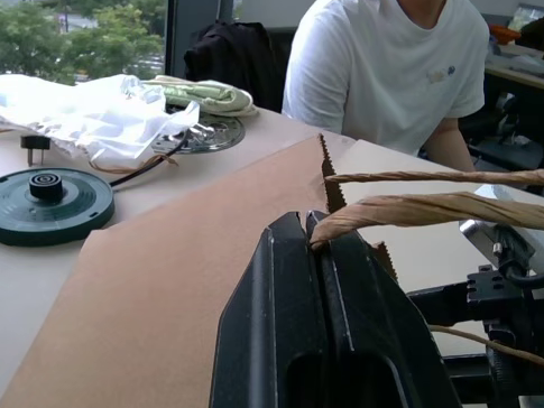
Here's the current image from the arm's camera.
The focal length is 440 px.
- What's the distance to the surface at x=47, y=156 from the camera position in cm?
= 51.8
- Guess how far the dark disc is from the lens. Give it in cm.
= 41.3
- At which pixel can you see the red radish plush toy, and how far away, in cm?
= Not in the image
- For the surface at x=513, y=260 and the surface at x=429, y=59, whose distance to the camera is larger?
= surface at x=429, y=59
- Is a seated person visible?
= Yes
